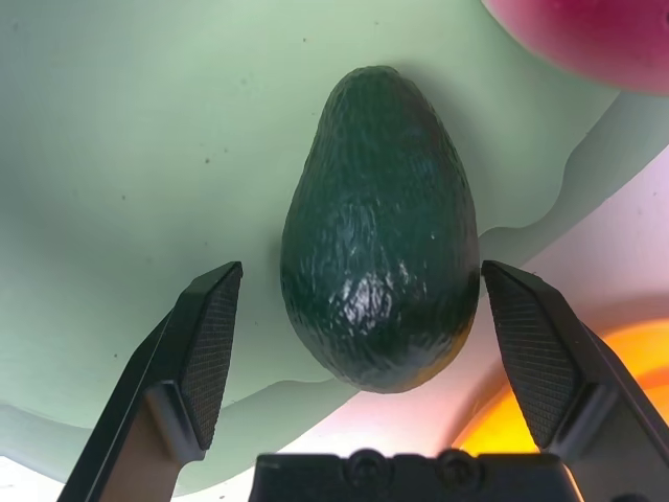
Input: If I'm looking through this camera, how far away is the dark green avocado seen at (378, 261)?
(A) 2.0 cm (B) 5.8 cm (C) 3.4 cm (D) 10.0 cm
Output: D
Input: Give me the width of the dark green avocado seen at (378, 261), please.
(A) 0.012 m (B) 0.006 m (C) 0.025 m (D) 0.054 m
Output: D
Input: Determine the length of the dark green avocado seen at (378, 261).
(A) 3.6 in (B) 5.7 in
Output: A
